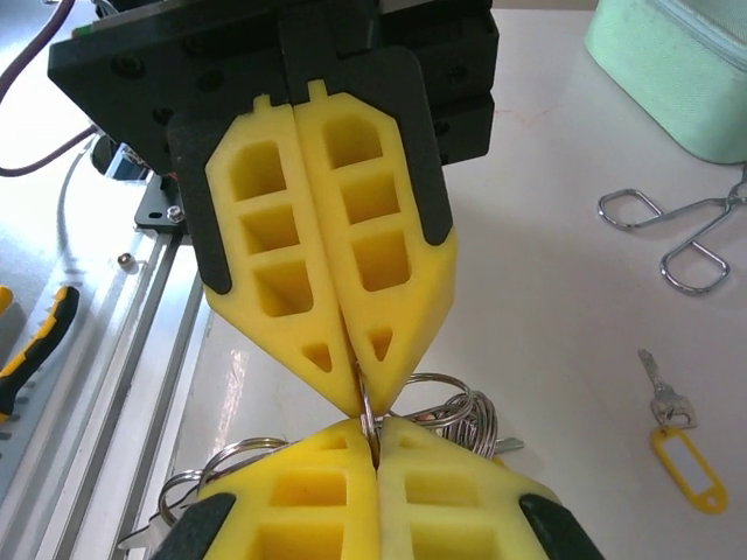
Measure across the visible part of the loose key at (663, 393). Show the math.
Actual span ≈ 5.2 cm
Endpoints: (642, 349), (681, 428)
Apparent span = √((681 - 642)² + (428 - 349)²) = 88 px
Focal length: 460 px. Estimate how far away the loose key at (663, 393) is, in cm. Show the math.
Distance from the camera = focal length · actual span / apparent span = 460 · 5.2 / 88 = 27.2 cm
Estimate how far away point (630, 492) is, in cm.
25.5
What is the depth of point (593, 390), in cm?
28.8
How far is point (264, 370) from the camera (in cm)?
29.7
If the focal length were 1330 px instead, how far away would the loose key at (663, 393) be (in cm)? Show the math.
Distance from the camera = focal length · actual span / apparent span = 1330 · 5.2 / 88 = 78.6 cm
